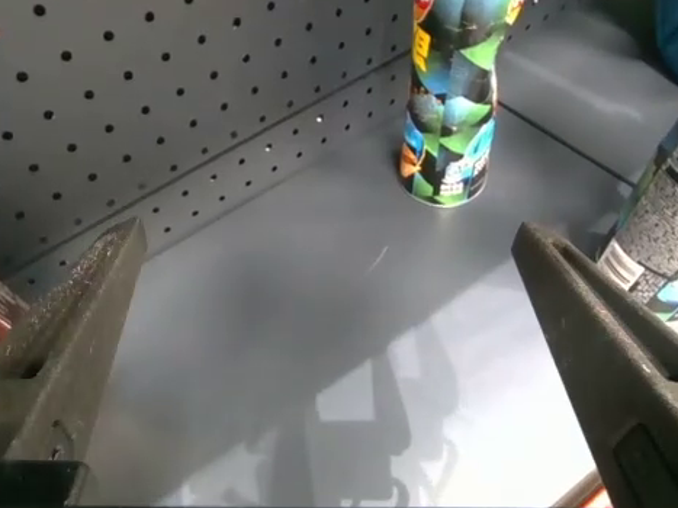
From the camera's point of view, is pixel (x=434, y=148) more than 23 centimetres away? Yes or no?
yes

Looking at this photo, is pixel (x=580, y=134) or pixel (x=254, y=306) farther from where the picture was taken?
pixel (x=580, y=134)

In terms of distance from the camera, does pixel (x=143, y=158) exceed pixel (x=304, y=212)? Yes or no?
no

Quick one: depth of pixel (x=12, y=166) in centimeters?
roughly 25.5 centimetres

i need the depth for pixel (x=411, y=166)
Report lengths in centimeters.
roughly 35.8 centimetres

